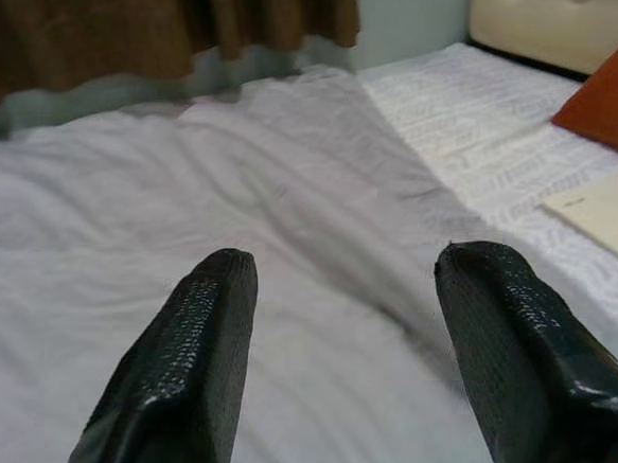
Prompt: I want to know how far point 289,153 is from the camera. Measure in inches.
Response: It's about 29.1 in away.

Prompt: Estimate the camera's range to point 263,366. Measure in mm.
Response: About 422 mm from the camera.

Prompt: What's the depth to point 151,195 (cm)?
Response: 68.0 cm, roughly.

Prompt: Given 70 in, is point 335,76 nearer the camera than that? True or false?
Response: True.

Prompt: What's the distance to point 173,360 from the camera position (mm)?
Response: 62 mm or so.

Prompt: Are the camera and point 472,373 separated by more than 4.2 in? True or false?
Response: False.

